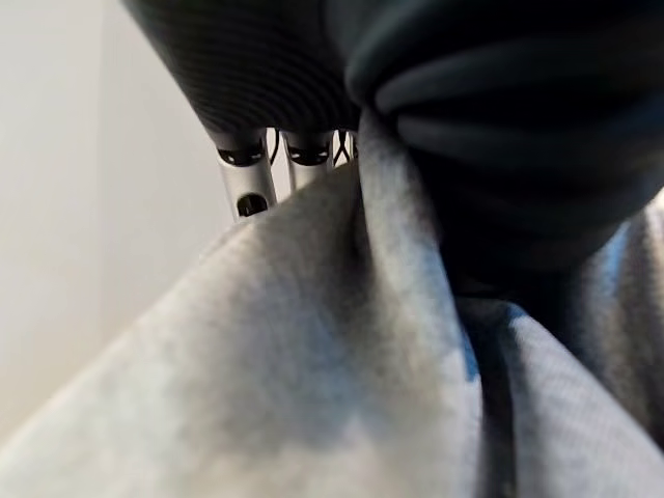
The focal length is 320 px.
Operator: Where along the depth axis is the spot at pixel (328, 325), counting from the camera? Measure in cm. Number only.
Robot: 7.3
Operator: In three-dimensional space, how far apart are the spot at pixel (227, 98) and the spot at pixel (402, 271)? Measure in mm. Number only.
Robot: 61
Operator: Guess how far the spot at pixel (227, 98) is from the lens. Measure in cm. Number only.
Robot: 8.1
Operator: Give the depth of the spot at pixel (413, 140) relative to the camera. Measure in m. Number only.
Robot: 0.068
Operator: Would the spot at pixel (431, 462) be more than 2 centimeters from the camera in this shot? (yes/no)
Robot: yes
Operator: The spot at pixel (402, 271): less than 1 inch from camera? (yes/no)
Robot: no
